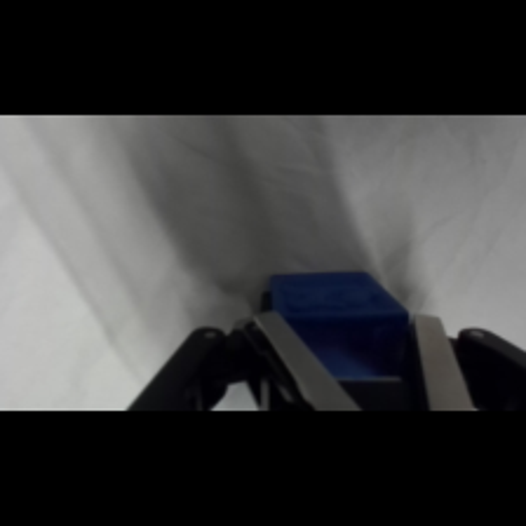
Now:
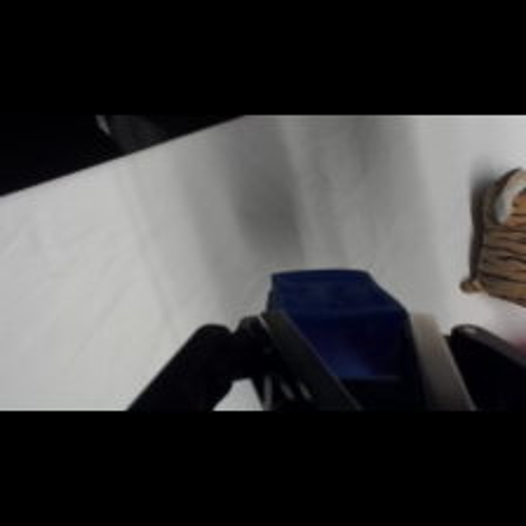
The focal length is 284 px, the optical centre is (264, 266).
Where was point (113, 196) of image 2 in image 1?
out of view
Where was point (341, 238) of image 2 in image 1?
[413, 184]
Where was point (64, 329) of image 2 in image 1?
out of view
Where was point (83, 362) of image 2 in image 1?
out of view
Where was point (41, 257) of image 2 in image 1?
out of view
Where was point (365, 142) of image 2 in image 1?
out of view
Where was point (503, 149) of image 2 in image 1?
out of view
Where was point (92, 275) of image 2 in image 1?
out of view
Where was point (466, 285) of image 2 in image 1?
out of view
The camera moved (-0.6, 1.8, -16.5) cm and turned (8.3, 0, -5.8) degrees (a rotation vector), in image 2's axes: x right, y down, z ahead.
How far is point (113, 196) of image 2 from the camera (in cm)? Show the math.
In image 1: out of view, so can't triangulate
Depth by eye ≈ 31.0 cm
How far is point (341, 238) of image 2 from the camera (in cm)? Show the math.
In image 1: (413, 184)
Lens distortion: small
With the camera's turn undone = (413, 184) rotated by (-8.3, 0, 5.8) degrees = (414, 242)
Parallax in x = 414 - 341 = 73 px
Pixels from centre = 414 - 264 = 150 px
Depth = (focal length × move right - pixels from centre × move ahead) / parallax = (284 × (-0.6) - 150 × (-16.5)) / 73 = (-170.4 - (-2475)) / 73 = 2304.6 / 73 = 31.6 cm
